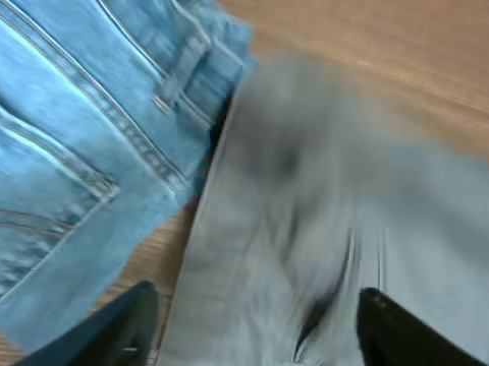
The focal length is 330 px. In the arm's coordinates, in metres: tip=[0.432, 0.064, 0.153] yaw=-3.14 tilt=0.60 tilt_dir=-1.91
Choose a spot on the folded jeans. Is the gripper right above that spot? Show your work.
Folded jeans: at (24, 153)
Spot straight below the gripper: (211, 248)
Offset right in the picture ≈ -0.108 m
Offset up in the picture ≈ 0.058 m
Picture right, in the arm's axes = (cos(yaw), sin(yaw)) = (cos(-3.14), sin(-3.14)) = (-1.000, -0.002)
Picture up, in the arm's axes = (-sin(yaw), cos(yaw)) = (0.002, -1.000)
Move = offset right × picture right + offset up × picture up = -0.108 × (-1.000, -0.002) + 0.058 × (0.002, -1.000) = (0.108, -0.058) m
Goal = tip + move = (0.432, 0.064) + (0.108, -0.058) = (0.540, 0.006) m
Distance to move = √(0.108² + (-0.058)²) = 0.123 m
Lined up (within 0.02 m)? 0.123 ≥ 0.02, so no
